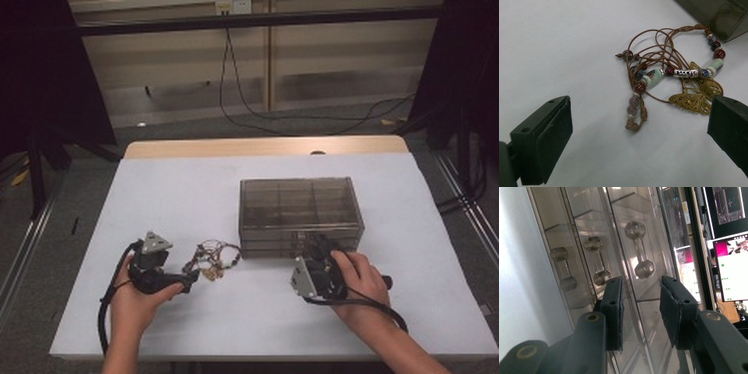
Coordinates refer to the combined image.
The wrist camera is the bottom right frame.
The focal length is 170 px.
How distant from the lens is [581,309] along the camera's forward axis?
145mm

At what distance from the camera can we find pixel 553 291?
0.148 m

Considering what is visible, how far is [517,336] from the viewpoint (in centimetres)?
11.8

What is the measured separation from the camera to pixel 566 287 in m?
0.137

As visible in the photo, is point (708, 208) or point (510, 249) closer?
point (510, 249)

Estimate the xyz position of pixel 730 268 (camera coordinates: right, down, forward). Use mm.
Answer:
(982, -111, 1517)

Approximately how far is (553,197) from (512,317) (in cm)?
9.3

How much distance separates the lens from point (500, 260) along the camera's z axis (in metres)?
0.116

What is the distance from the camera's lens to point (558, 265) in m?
0.134

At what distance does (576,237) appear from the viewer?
0.130 metres

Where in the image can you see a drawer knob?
(640,251)

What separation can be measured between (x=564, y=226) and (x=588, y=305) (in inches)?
2.55

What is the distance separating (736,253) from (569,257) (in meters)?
1.712

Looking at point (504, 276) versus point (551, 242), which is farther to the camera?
point (551, 242)

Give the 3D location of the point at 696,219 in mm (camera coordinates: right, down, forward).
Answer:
(545, -457, 1245)

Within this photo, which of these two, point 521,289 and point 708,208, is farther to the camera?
point 708,208

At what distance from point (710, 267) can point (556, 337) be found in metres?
1.558

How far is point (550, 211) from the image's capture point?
0.442ft
